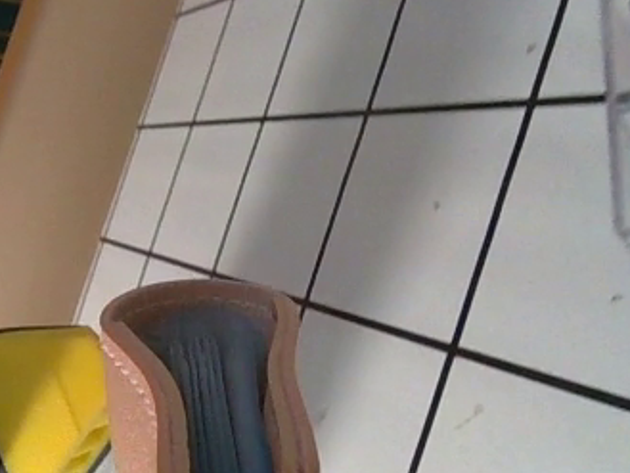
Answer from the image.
Prompt: Work out whether the spot at (579, 341) or the card holder near (207, 420) is the more distant one.
A: the card holder near (207, 420)
B: the spot at (579, 341)
Response: B: the spot at (579, 341)

Prompt: Please compute the straight-line distance between the spot at (502, 364) and the card holder near (207, 420).
A: 20.7 centimetres
B: 44.2 centimetres
C: 9.7 centimetres
Response: A: 20.7 centimetres

Prompt: Which is further off, the spot at (500, 427) or the spot at (351, 437)?
A: the spot at (500, 427)
B: the spot at (351, 437)
Response: B: the spot at (351, 437)

Prompt: Camera distance of the spot at (192, 14)?
A: 61.3 centimetres
B: 18.3 centimetres
C: 33.4 centimetres
Response: A: 61.3 centimetres

Prompt: Estimate depth: the spot at (393, 169).
A: 19.6 centimetres
B: 36.0 centimetres
Response: B: 36.0 centimetres

Prompt: Measure the straight-line distance from the spot at (192, 14) to the spot at (500, 427).
A: 29.4 centimetres
B: 45.2 centimetres
Response: B: 45.2 centimetres

